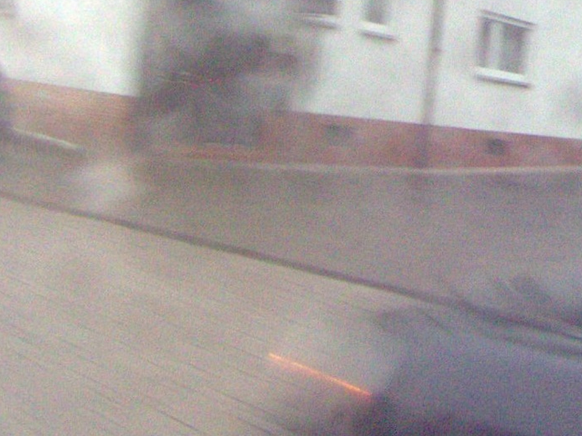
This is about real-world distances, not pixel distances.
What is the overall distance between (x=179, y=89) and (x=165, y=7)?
1235 mm

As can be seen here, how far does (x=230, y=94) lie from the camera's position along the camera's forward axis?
13.2 meters

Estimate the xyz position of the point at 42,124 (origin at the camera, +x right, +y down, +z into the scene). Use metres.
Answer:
(-3.74, -1.44, 13.93)

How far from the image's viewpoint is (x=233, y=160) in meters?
12.8

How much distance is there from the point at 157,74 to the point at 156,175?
1.68 m

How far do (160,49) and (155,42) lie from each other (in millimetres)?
199

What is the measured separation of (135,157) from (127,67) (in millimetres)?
1188

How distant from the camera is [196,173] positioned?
11.4 m

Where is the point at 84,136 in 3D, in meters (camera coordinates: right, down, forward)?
(-2.88, -1.16, 12.84)

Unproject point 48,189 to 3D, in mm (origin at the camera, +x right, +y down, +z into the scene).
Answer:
(-2501, -328, 9638)

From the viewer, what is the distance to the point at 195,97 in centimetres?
1282

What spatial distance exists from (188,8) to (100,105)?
1.81 m

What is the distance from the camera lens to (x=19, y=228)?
298 inches

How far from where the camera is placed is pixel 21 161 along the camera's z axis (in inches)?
448

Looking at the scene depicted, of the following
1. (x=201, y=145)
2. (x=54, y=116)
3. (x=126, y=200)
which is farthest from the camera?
(x=54, y=116)

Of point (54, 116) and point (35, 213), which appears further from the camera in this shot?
point (54, 116)

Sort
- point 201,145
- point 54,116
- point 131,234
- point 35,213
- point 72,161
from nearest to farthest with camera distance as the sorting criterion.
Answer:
point 131,234 < point 35,213 < point 72,161 < point 201,145 < point 54,116

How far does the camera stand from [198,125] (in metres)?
12.9

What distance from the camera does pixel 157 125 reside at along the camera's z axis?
1247 cm

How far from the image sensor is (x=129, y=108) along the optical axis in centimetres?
1208

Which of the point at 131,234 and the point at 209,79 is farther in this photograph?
the point at 209,79

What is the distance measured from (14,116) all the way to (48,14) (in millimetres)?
2332

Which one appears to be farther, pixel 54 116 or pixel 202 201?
pixel 54 116
